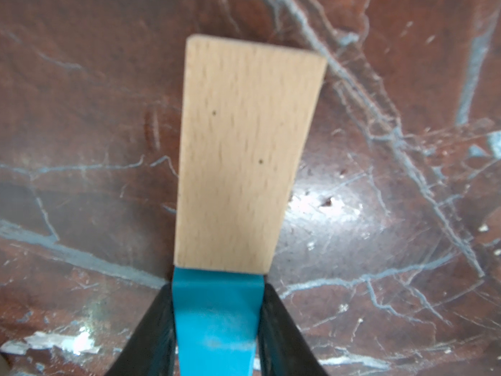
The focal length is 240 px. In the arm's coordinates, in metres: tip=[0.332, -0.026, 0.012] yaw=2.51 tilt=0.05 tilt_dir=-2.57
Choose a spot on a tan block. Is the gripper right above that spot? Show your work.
Tan block: at (246, 150)
Where the gripper would land: (217, 296)
Error right in the picture ≈ 0.007 m
Error up in the picture ≈ 0.063 m
Picture right, in the arm's axes = (cos(yaw), sin(yaw)) = (cos(2.51), sin(2.51)) = (-0.807, 0.590)
Picture up, in the arm's axes = (-sin(yaw), cos(yaw)) = (-0.590, -0.807)
Move = error right × picture right + error up × picture up = 0.007 × (-0.807, 0.590) + 0.063 × (-0.590, -0.807) = (-0.043, -0.047) m
Goal = tip + move = (0.332, -0.026) + (-0.043, -0.047) = (0.289, -0.073) m
Distance to move = √((-0.043)² + (-0.047)²) = 0.064 m
Lined up (within 0.02 m)? 0.064 ≥ 0.02, so no
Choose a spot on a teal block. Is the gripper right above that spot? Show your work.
Teal block: at (215, 318)
Where the gripper would land: (217, 296)
Error right in the picture ≈ -0.001 m
Error up in the picture ≈ 0.004 m
Picture right, in the arm's axes = (cos(yaw), sin(yaw)) = (cos(2.51), sin(2.51)) = (-0.807, 0.590)
Picture up, in the arm's axes = (-sin(yaw), cos(yaw)) = (-0.590, -0.807)
Move = error right × picture right + error up × picture up = -0.001 × (-0.807, 0.590) + 0.004 × (-0.590, -0.807) = (-0.002, -0.004) m
Goal = tip + move = (0.332, -0.026) + (-0.002, -0.004) = (0.330, -0.030) m
Distance to move = √((-0.002)² + (-0.004)²) = 0.004 m
Lined up (within 0.02 m)? 0.004 < 0.02, so yes
